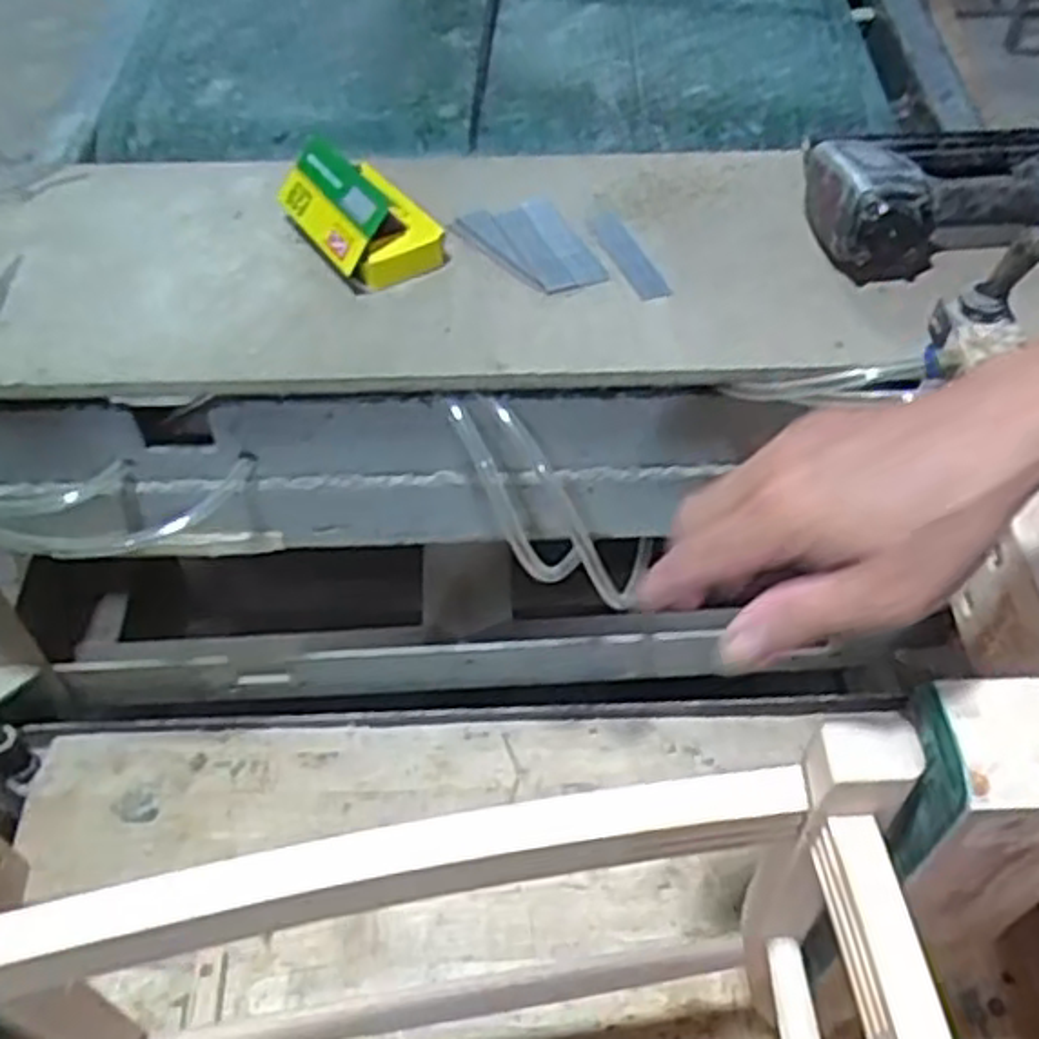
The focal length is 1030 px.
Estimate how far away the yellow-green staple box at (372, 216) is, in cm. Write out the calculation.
Edges: (299, 154), (438, 269)
True size ~ 12.8 cm
Apparent size = sqrt((438 - 299)**2 + (269 - 154)**2) = 180 px
Distance = focal length * true size / apparent size = 1030 * 12.8 / 180 = 73.2 cm
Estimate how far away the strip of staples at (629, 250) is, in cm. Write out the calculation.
Edges: (595, 213), (660, 298)
True size ~ 7.9 cm
Apparent size = sqrt((660 - 595)**2 + (298 - 213)**2) = 107 px
Distance = focal length * true size / apparent size = 1030 * 7.9 / 107 = 76.0 cm
